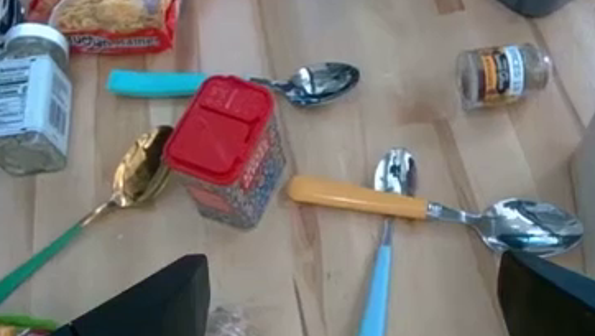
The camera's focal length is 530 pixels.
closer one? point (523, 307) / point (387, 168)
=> point (523, 307)
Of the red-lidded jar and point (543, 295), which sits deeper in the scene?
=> red-lidded jar
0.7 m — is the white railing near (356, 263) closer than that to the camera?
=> not visible
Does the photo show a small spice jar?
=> yes
